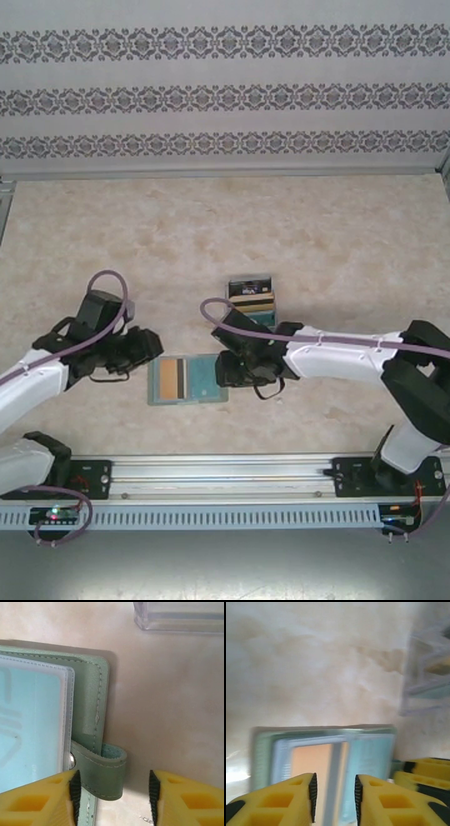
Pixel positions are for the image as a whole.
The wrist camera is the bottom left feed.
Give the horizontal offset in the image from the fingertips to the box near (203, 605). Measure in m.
0.034 m right

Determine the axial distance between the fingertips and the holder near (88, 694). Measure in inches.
around 0.9 in

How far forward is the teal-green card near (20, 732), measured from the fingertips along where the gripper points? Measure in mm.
around 21 mm

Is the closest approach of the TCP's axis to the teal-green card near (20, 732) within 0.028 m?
nope

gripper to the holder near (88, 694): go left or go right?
left

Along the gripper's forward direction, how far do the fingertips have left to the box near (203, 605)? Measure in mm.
around 19 mm

